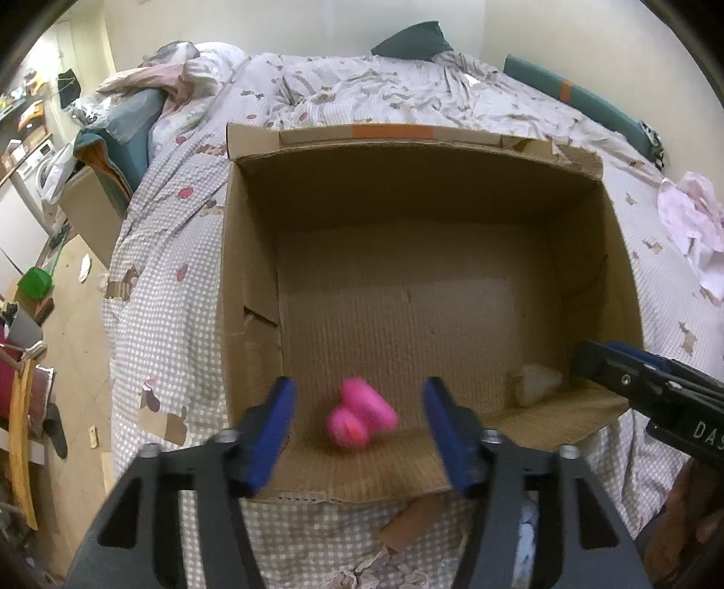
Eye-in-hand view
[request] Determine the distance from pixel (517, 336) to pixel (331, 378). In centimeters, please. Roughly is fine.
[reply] 17 cm
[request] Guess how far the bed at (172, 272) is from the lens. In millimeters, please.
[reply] 273 mm
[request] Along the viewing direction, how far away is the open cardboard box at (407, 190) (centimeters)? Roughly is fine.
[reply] 19 cm
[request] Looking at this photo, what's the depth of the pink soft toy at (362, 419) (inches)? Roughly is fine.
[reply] 7 in
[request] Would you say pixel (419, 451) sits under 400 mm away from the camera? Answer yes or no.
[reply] yes
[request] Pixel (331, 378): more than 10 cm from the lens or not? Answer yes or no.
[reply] yes
